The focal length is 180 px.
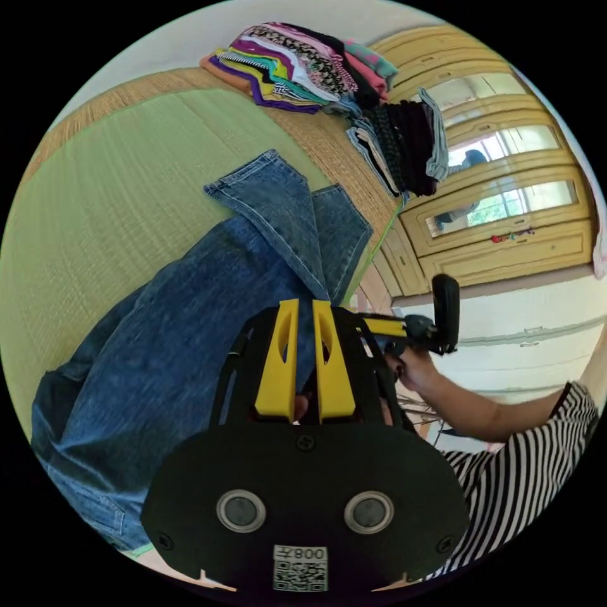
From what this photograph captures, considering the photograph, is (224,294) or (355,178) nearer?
(224,294)

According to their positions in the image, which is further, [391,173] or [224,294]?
[391,173]

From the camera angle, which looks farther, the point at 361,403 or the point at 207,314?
the point at 207,314

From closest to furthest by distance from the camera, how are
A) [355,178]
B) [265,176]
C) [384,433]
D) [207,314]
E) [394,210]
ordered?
1. [384,433]
2. [207,314]
3. [265,176]
4. [355,178]
5. [394,210]

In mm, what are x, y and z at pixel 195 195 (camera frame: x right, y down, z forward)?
(-206, -210, 249)

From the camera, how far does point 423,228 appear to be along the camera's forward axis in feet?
4.139

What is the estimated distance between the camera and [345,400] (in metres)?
0.066

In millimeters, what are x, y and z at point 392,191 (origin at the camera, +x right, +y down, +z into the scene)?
(468, -646, 785)

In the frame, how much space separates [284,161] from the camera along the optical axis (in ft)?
1.154

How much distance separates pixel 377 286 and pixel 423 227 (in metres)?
0.802

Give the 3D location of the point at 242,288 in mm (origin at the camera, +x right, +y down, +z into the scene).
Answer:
(-104, -33, 276)

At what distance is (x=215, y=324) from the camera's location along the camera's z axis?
24.2cm

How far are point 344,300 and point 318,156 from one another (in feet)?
1.715

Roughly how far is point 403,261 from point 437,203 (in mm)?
693

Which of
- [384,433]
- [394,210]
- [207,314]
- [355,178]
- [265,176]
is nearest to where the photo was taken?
[384,433]

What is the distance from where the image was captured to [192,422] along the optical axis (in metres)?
0.198

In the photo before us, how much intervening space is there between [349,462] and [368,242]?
0.595m

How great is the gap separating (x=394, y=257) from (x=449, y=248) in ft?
1.873

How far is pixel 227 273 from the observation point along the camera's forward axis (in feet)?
0.842

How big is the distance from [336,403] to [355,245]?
1.593 ft

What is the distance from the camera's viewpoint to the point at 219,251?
0.244 meters

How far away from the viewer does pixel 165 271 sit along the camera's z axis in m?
0.185

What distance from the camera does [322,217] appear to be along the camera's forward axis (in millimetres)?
420
